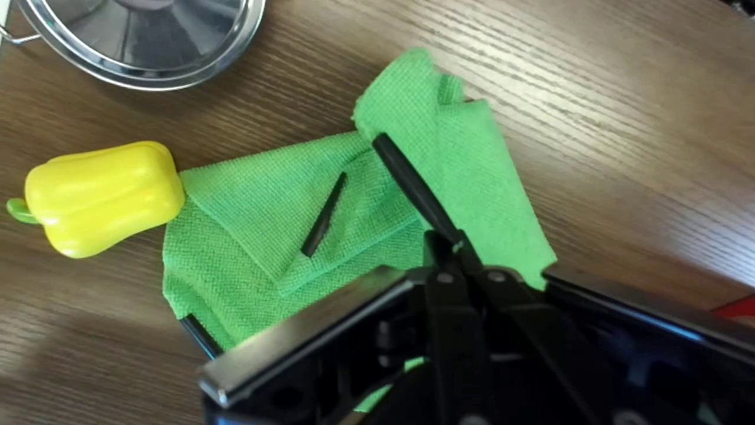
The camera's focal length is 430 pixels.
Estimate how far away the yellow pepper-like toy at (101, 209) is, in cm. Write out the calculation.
Actual size ≈ 4.3 cm
Edge pixels: (76, 154), (116, 242)
Apparent size = sqrt((116 - 76)^2 + (242 - 154)^2) = 97 px
Distance = focal length * actual size / apparent size = 430 * 4.3 / 97 = 19.1 cm
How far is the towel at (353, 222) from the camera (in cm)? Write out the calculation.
Actual size ≈ 19.7 cm
Edge pixels: (170, 304), (509, 154)
Apparent size = sqrt((509 - 170)^2 + (304 - 154)^2) = 371 px
Distance = focal length * actual size / apparent size = 430 * 19.7 / 371 = 22.8 cm
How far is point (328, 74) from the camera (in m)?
0.222
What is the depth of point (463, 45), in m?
0.226
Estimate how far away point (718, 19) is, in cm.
23.8
